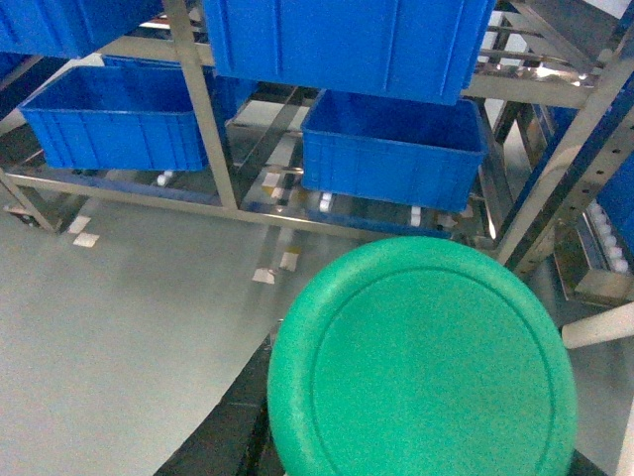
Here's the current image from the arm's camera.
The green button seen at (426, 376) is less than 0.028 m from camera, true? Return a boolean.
False
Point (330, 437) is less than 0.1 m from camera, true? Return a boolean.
True
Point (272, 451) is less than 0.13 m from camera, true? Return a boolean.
True
